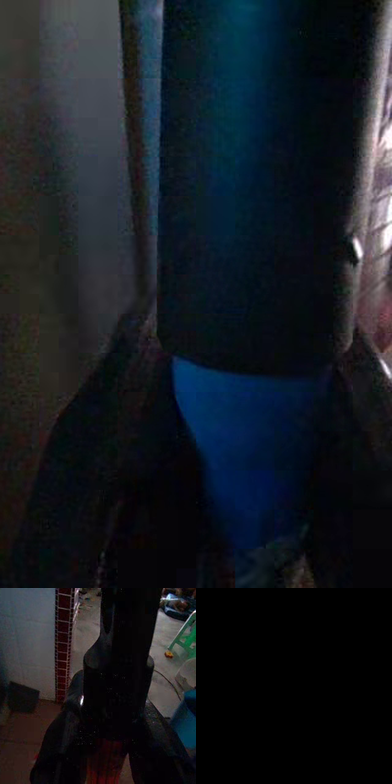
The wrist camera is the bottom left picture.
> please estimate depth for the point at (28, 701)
911 millimetres
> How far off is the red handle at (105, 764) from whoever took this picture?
83 millimetres
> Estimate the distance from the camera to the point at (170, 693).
1258 millimetres
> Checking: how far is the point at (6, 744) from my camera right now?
774 millimetres
